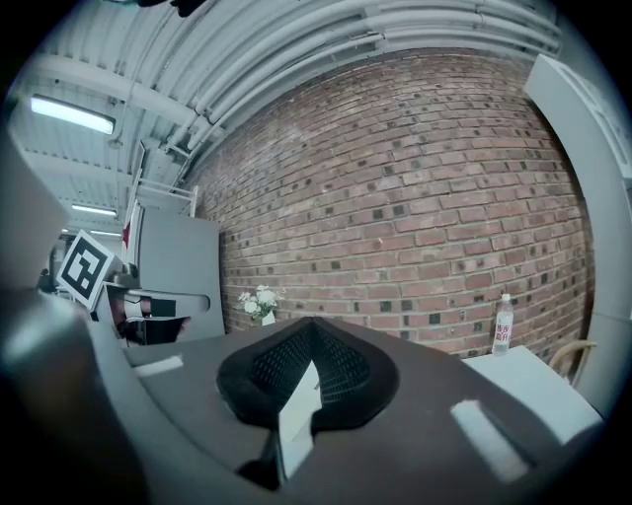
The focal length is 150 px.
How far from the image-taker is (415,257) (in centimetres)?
47.2

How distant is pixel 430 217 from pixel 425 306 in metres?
0.317

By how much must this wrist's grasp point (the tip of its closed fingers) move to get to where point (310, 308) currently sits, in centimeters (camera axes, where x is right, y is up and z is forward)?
(-1.6, -22.2, 53.9)

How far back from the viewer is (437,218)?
0.440 m

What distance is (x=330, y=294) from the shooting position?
60.9cm

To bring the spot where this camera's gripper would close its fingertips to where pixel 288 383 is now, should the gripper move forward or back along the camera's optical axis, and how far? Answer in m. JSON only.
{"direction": "back", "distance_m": 0.031}

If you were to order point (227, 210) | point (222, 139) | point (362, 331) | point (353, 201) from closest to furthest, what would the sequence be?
point (362, 331), point (353, 201), point (227, 210), point (222, 139)

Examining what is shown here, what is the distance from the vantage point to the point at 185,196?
119.3cm

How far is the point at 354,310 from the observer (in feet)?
1.827

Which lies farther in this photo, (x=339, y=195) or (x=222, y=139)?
(x=222, y=139)

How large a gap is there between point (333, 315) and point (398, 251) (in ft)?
1.200

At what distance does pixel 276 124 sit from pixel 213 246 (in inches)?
37.73

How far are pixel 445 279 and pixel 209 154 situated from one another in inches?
92.14

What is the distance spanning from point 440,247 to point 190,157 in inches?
94.15

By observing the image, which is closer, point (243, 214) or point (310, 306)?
point (310, 306)

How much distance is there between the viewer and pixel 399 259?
1.629 ft

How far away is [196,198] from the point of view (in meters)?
1.216

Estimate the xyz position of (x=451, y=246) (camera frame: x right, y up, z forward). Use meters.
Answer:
(0.473, 0.004, 0.414)

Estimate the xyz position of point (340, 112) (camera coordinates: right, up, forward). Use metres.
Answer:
(0.135, 0.736, 0.647)

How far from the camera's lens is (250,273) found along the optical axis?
84.4 cm

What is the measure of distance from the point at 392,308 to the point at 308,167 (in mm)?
740

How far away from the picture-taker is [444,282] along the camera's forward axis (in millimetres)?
416

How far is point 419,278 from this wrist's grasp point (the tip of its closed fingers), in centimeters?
51.6

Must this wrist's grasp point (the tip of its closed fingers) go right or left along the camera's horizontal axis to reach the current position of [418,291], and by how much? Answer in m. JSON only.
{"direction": "right", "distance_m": 0.370}

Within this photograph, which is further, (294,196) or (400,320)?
(294,196)

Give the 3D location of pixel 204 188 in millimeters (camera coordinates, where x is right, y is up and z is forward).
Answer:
(-1166, 617, 1307)

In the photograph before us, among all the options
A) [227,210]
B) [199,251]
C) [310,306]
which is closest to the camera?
[310,306]
